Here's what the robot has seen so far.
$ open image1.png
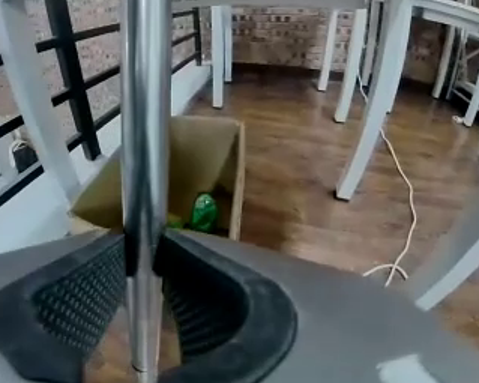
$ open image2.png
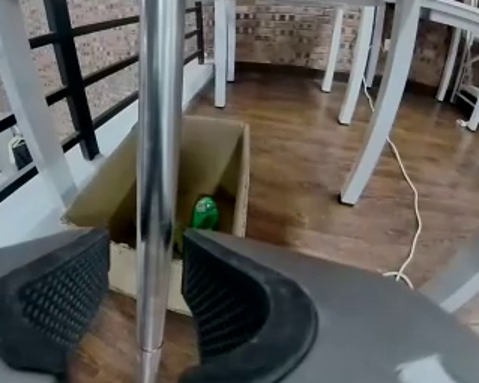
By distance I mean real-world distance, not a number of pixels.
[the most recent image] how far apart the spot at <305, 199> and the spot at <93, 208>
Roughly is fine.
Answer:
Roughly 0.7m in a straight line.
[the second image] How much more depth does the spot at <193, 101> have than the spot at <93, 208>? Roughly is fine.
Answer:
The spot at <193, 101> is farther by 0.9m.
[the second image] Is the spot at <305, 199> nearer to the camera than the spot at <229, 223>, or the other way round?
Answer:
The spot at <229, 223> is the nearer one.
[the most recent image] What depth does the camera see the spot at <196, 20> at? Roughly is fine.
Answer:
Roughly 1.4m.
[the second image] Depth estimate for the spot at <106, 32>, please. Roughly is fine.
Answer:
Approximately 1.6m.
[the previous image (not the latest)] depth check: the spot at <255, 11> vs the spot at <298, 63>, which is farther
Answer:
The spot at <298, 63> is further away.
